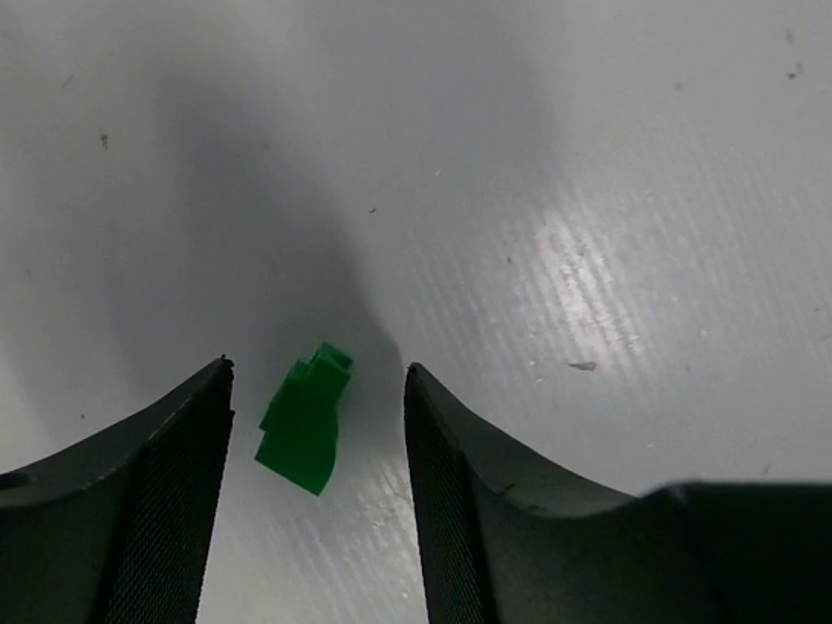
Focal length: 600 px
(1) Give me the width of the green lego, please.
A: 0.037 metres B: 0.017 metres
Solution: B
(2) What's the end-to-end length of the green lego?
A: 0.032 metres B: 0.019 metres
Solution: A
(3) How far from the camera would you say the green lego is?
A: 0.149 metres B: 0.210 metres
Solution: A
